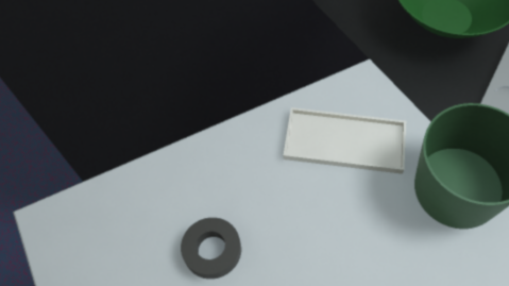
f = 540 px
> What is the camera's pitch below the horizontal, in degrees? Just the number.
61
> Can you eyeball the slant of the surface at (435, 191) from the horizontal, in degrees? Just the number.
85
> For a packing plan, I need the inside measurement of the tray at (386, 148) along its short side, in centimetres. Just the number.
6
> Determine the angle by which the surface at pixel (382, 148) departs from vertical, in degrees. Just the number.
90
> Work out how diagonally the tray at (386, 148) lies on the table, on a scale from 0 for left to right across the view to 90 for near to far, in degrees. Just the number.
10
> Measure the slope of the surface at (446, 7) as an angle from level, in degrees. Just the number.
0
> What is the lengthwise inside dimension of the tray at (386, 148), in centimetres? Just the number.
14
